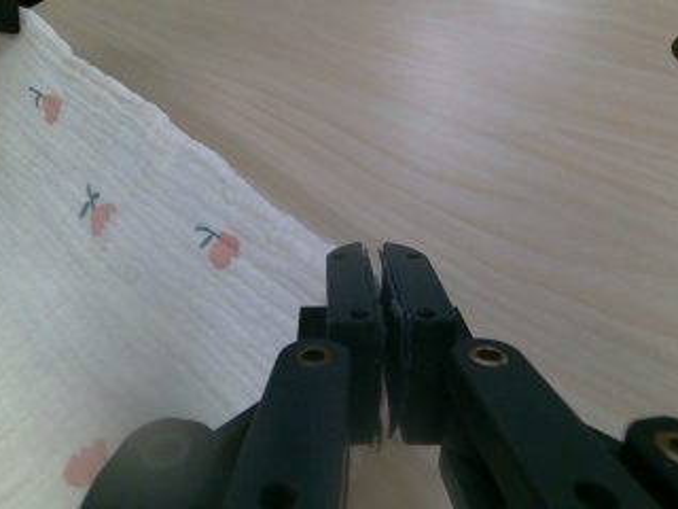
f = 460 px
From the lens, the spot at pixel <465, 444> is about 6.9 centimetres away.
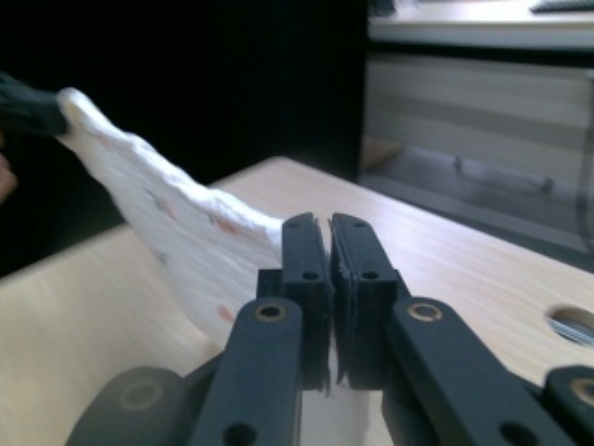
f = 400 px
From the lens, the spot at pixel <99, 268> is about 54.1 centimetres away.
